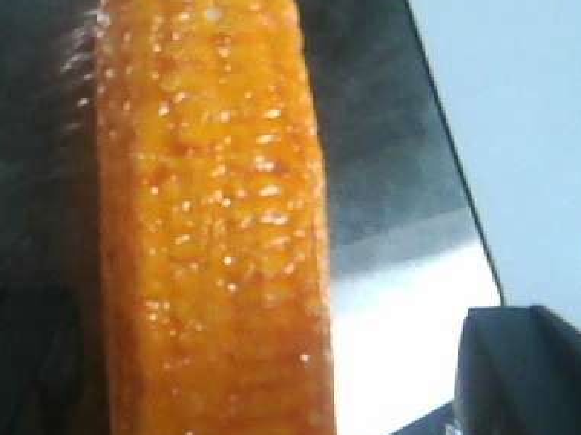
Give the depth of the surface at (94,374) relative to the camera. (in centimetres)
roughly 14.1 centimeters
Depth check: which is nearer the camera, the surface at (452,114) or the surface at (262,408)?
the surface at (262,408)
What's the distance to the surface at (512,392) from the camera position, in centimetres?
roughly 9.0 centimeters
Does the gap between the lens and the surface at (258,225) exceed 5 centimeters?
yes
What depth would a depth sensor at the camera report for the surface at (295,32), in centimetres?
roughly 12.5 centimeters
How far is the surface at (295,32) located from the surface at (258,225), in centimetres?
roughly 3.5 centimeters
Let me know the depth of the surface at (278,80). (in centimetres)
roughly 11.8 centimeters
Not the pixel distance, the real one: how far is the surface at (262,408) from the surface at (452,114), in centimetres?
roughly 14.4 centimeters
